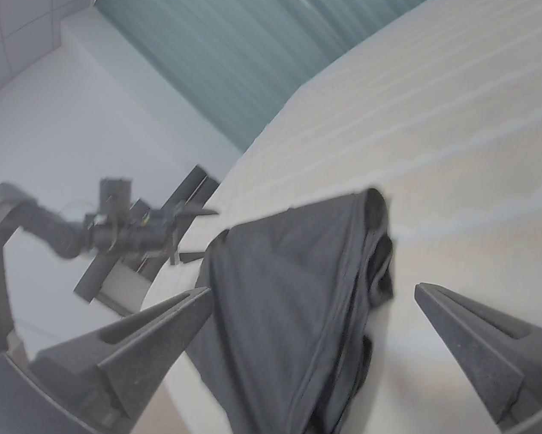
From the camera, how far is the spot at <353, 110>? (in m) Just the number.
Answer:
0.373
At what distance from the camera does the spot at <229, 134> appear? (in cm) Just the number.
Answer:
242.8
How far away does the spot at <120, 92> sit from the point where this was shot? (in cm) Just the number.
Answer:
186.8
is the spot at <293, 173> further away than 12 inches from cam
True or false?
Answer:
True.
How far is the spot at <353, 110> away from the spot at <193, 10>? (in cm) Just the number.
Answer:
194.3
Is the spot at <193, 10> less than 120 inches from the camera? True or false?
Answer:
True.
